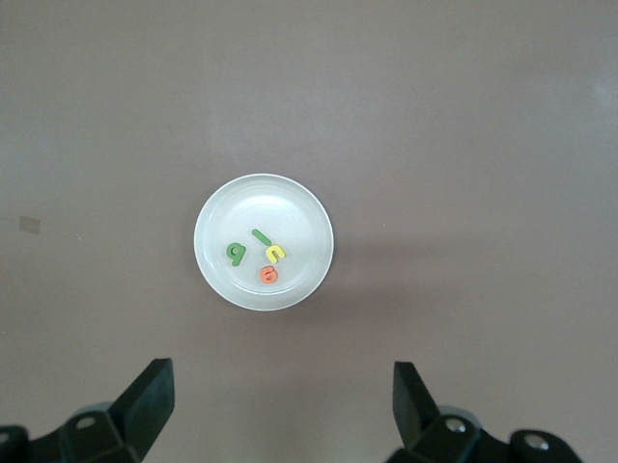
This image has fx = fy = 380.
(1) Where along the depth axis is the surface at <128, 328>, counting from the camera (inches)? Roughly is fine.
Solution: 23 inches.
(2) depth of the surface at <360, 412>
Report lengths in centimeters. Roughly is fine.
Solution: 59 centimeters.
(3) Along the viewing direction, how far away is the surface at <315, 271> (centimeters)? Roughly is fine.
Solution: 55 centimeters.
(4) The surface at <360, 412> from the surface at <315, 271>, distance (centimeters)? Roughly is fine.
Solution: 25 centimeters.
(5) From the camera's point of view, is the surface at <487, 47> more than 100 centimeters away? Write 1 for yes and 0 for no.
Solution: 0
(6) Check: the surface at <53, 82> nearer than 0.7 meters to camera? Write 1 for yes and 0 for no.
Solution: 1
